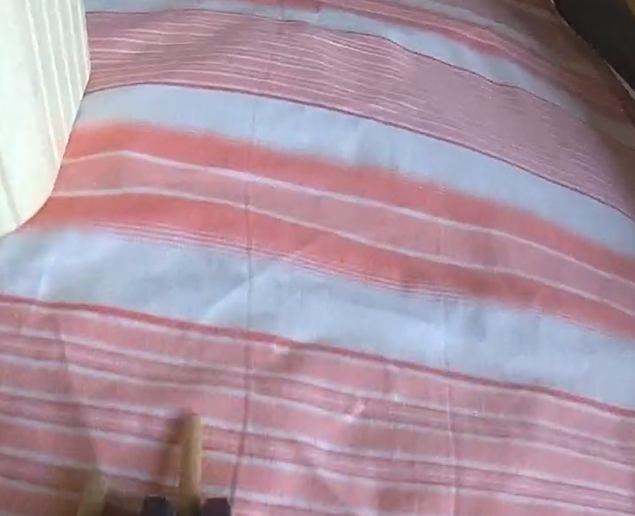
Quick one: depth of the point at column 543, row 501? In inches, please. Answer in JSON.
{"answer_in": 5.3}

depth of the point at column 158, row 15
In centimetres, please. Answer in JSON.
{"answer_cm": 25.5}

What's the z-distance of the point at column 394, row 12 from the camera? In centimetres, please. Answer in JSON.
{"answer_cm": 31.0}

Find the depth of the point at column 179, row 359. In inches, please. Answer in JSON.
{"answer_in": 5.3}

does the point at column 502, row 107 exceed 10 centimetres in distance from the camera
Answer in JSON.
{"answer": true}

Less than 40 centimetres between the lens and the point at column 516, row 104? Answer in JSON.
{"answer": true}

